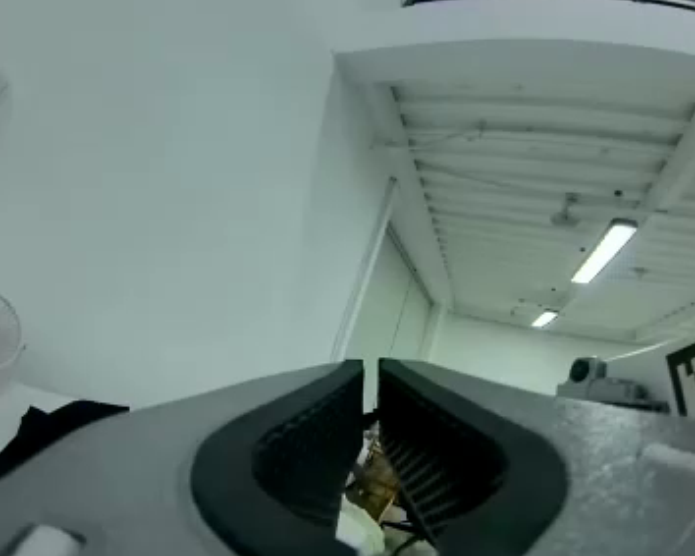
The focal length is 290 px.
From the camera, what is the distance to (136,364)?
2.758ft

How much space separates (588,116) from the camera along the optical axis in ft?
4.124

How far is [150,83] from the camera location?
2.110 ft

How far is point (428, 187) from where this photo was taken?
2.521 m

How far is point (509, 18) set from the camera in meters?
0.930

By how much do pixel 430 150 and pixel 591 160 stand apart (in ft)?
3.914

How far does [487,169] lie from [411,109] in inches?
30.93

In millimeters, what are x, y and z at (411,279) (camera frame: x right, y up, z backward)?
(845, -40, -3931)

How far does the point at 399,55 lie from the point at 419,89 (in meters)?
0.510

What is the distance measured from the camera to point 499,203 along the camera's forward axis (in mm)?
2351

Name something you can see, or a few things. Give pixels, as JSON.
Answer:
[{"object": "bag", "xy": [46, 431]}]

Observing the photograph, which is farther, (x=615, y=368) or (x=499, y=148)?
(x=499, y=148)

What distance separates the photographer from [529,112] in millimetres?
1431

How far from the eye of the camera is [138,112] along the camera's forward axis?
2.131 ft

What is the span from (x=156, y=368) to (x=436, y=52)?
1.706 m

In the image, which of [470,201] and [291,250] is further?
[470,201]

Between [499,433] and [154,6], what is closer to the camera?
[499,433]

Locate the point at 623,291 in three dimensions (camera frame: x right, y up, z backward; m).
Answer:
(3.370, -0.337, -2.852)
